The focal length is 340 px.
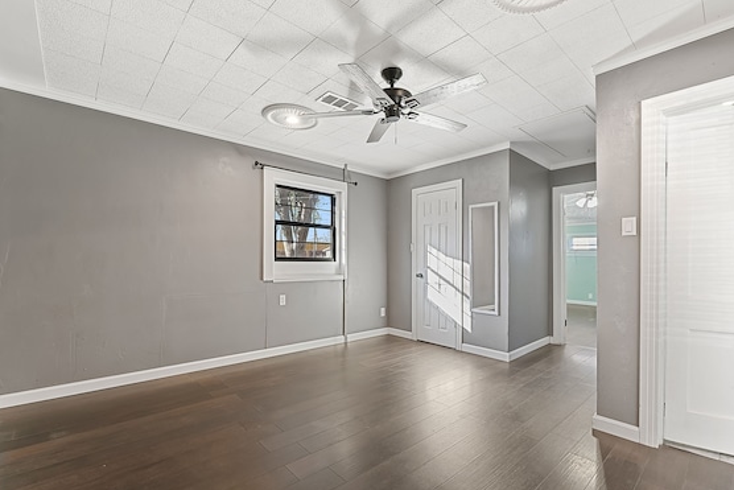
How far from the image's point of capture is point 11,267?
278 centimetres

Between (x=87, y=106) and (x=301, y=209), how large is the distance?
2393 millimetres

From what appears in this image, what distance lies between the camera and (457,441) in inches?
88.2

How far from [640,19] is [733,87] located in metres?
0.67

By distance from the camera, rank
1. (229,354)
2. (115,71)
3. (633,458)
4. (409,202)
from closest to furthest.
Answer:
(633,458) → (115,71) → (229,354) → (409,202)

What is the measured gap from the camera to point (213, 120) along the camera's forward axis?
11.9 ft

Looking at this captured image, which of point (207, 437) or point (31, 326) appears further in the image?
point (31, 326)

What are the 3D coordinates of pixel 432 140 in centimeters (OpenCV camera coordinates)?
(79, -124, 417)

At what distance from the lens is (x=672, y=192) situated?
226cm

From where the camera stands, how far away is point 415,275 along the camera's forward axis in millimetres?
5298

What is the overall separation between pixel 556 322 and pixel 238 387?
4.38m

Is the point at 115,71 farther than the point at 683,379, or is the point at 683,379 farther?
the point at 115,71

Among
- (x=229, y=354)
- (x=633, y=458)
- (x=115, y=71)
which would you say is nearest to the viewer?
(x=633, y=458)

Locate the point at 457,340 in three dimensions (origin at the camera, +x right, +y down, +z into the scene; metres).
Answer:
(1.25, 1.32, 4.65)

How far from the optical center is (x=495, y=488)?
1.77 meters

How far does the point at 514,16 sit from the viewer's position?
81.4 inches

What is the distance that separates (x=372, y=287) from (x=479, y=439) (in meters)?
3.36

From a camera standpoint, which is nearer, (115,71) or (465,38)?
(465,38)

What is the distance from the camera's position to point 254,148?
14.0 feet

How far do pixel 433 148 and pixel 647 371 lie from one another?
322 cm

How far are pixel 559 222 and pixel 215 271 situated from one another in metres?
4.72

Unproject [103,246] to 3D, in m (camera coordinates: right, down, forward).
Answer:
(-2.45, 0.02, 3.22)

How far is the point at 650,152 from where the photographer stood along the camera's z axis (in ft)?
7.49
